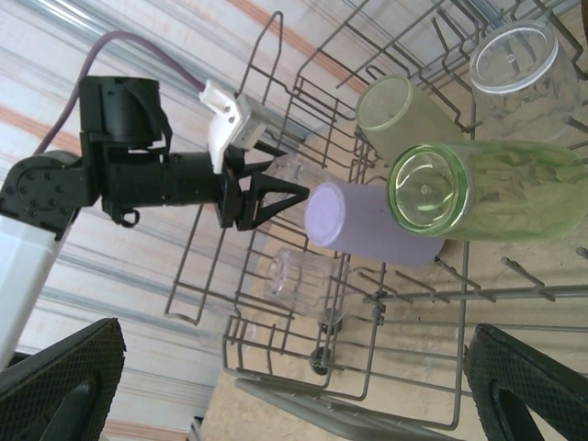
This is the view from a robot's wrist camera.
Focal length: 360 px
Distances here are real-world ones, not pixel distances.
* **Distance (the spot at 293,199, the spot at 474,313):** 8.5 inches
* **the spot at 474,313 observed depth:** 13.5 inches
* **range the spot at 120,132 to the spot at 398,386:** 14.9 inches
